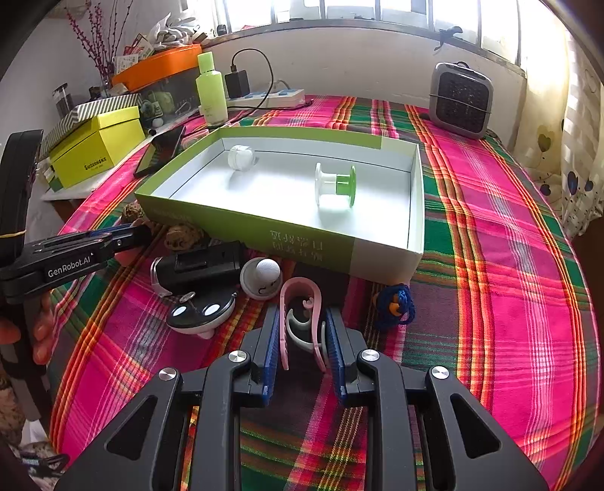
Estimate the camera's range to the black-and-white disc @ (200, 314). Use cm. about 11.2 cm
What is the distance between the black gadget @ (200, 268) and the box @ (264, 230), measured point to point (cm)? about 4.7 cm
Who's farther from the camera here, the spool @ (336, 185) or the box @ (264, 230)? the spool
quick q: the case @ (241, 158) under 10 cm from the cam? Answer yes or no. no
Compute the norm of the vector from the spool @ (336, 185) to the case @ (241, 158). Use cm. about 11.2 cm
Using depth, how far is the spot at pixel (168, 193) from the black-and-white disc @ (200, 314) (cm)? about 17.0 cm
